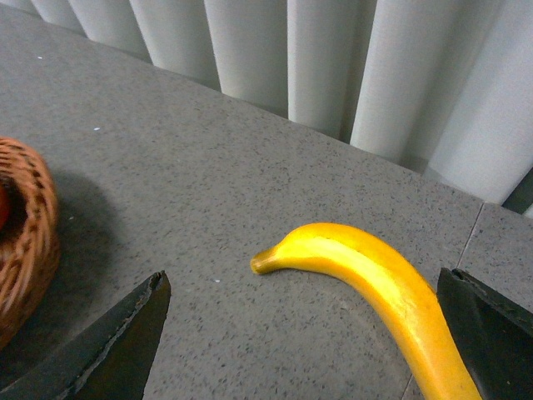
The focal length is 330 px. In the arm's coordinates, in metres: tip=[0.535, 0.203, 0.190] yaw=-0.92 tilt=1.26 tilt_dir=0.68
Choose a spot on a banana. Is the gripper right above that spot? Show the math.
Banana: at (343, 252)
Spot straight below the gripper: (296, 396)
Error right in the image ≈ 0.037 m
Error up in the image ≈ 0.082 m
Image right, in the arm's axes = (cos(yaw), sin(yaw)) = (cos(-0.92), sin(-0.92)) = (0.606, -0.796)
Image up, in the arm's axes = (-sin(yaw), cos(yaw)) = (0.796, 0.606)
Move = error right × image right + error up × image up = 0.037 × (0.606, -0.796) + 0.082 × (0.796, 0.606) = (0.088, 0.020) m
Goal = tip + move = (0.535, 0.203) + (0.088, 0.020) = (0.623, 0.223) m
Length of the move = √(0.088² + 0.020²) = 0.090 m
Lined up (within 0.02 m)? 0.090 ≥ 0.02, so no
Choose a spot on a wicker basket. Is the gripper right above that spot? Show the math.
Wicker basket: at (28, 235)
Spot straight below the gripper: (296, 396)
Error right in the image ≈ -0.177 m
Error up in the image ≈ 0.081 m
Image right, in the arm's axes = (cos(yaw), sin(yaw)) = (cos(-0.92), sin(-0.92)) = (0.606, -0.796)
Image up, in the arm's axes = (-sin(yaw), cos(yaw)) = (0.796, 0.606)
Move = error right × image right + error up × image up = -0.177 × (0.606, -0.796) + 0.081 × (0.796, 0.606) = (-0.043, 0.190) m
Goal = tip + move = (0.535, 0.203) + (-0.043, 0.190) = (0.492, 0.393) m
Length of the move = √((-0.043)² + 0.190²) = 0.195 m
Lined up (within 0.02 m)? 0.195 ≥ 0.02, so no
